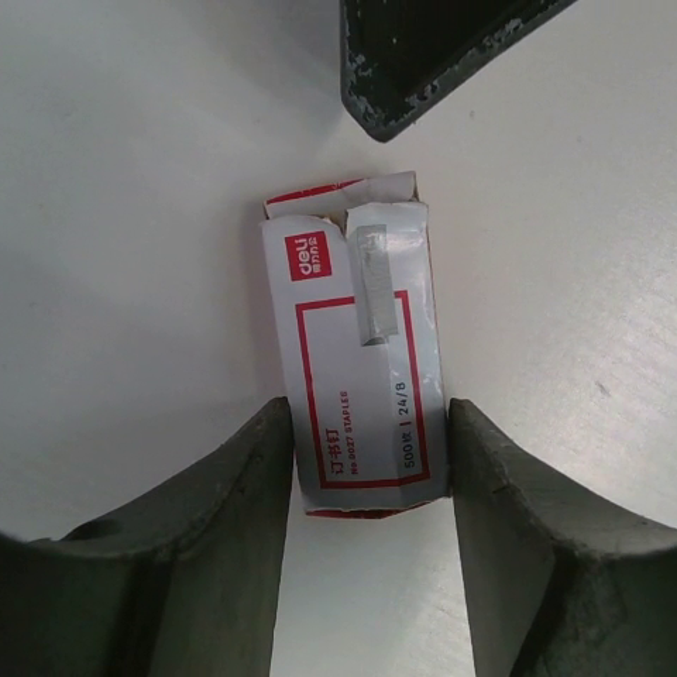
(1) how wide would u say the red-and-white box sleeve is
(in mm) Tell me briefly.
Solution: My estimate is 35 millimetres.
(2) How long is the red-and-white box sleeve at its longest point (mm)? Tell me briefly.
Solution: It comes to about 72 millimetres.
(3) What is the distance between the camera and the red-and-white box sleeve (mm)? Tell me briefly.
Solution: Somewhere near 134 millimetres.
